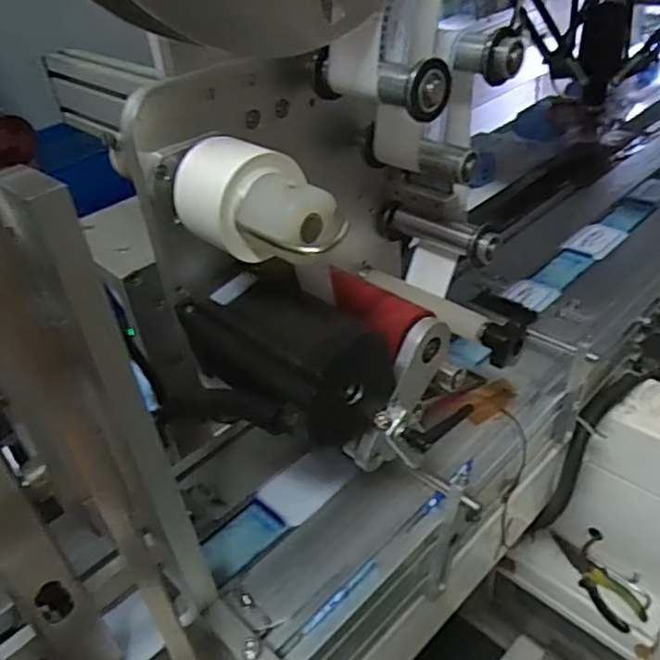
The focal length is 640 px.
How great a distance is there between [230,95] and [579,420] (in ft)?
1.78

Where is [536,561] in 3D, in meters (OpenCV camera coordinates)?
(0.303, 0.340, 0.948)

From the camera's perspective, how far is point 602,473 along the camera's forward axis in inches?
33.58

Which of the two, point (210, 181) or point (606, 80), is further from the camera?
point (606, 80)

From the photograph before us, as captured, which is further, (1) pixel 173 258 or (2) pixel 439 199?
(2) pixel 439 199

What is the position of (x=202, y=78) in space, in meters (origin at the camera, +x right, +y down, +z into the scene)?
(-0.092, -0.181, 0.464)

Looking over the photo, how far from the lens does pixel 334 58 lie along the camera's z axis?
484 millimetres

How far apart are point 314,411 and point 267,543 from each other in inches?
8.00

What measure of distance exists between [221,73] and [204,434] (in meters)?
0.46

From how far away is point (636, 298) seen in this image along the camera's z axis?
0.83 metres

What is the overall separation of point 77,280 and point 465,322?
0.38m

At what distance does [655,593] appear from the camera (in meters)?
0.89

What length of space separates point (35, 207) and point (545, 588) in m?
0.89

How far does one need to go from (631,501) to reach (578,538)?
127 mm

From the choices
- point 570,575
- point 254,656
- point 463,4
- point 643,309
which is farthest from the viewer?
point 463,4

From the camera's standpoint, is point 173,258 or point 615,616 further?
point 615,616

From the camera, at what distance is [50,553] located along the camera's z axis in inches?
16.83

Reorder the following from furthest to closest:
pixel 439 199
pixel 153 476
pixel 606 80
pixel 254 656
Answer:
1. pixel 606 80
2. pixel 439 199
3. pixel 254 656
4. pixel 153 476

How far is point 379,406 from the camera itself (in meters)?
0.51

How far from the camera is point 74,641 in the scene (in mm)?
466

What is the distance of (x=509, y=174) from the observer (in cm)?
122.5

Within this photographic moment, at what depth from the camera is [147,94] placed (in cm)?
44.0

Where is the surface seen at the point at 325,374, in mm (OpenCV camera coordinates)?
(-3, 30, 444)
